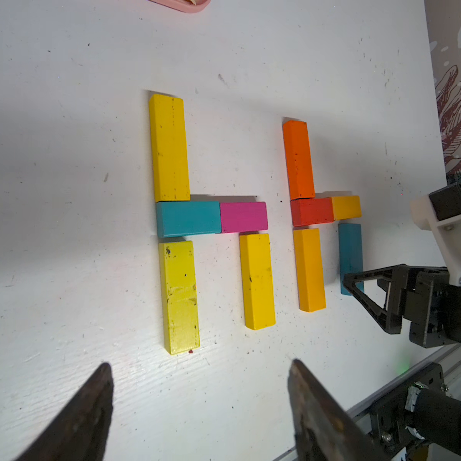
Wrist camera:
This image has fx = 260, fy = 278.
> Would a 5 centimeters slot accommodate the long yellow block seen at (254, 242) widthwise? Answer in JSON.
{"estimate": true}
